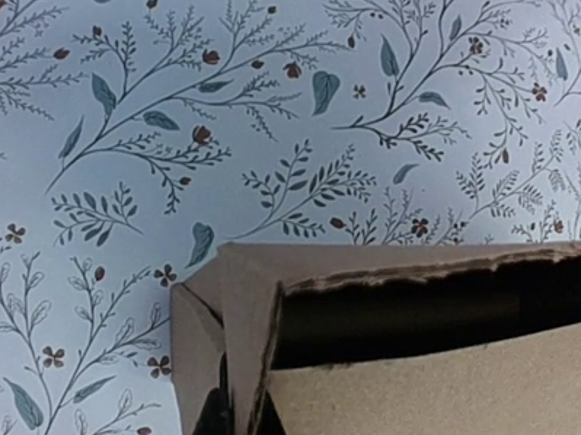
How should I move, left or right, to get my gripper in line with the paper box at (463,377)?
right
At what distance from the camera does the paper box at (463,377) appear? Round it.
11 centimetres
